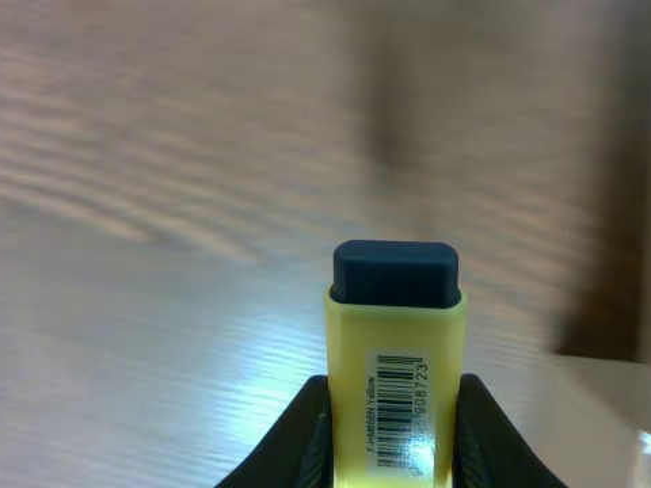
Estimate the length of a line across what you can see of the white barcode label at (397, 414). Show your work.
Real size ≈ 1.3 cm
Edges: (366, 414), (434, 414)
Size in pixels = 434 − 366 = 68 px
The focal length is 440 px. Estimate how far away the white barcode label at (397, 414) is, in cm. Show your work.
Distance from the camera = focal length × real size / size in pixels = 440 × 1.3 / 68 = 8.4 cm
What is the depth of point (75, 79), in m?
0.226
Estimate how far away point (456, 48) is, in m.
0.236
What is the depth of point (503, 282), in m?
0.250
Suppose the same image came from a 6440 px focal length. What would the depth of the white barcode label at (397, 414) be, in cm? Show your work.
Distance from the camera = focal length × real size / size in pixels = 6440 × 1.3 / 68 = 123.1 cm
